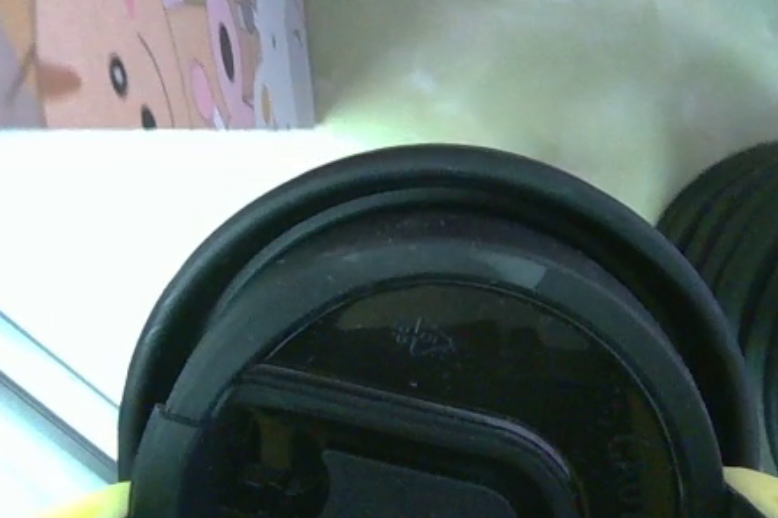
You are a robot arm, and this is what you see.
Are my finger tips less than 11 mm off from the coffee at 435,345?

nope

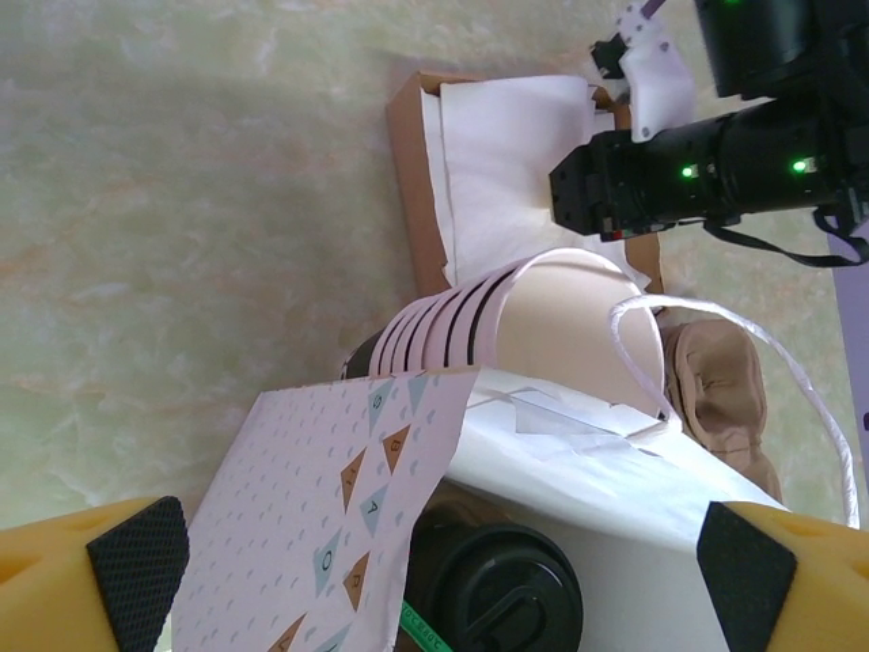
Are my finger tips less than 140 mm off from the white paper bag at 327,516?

yep

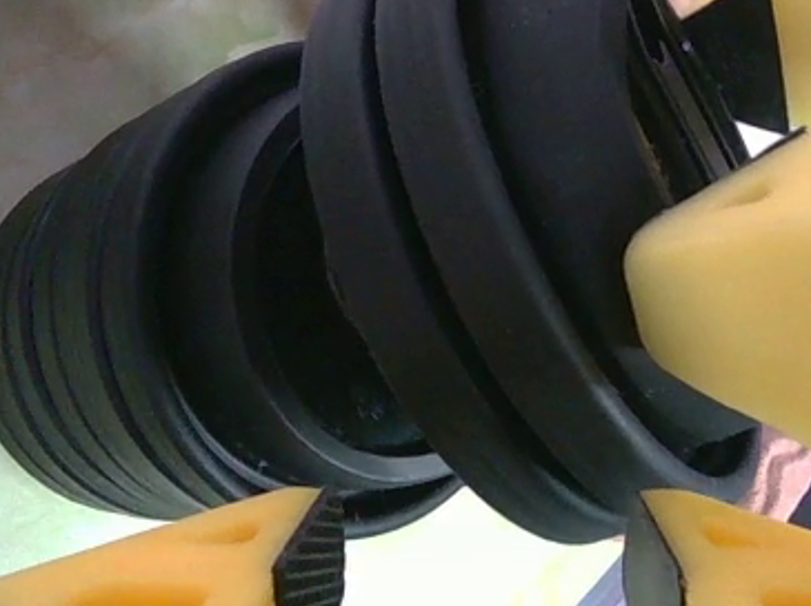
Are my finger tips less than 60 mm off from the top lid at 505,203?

yep

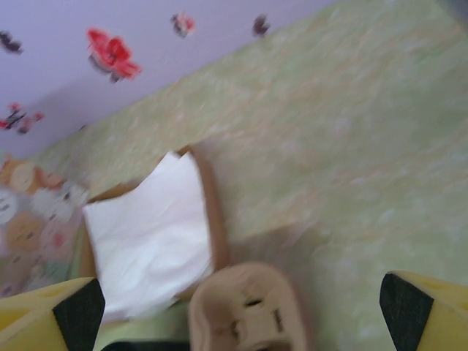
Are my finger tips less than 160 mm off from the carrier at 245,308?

nope

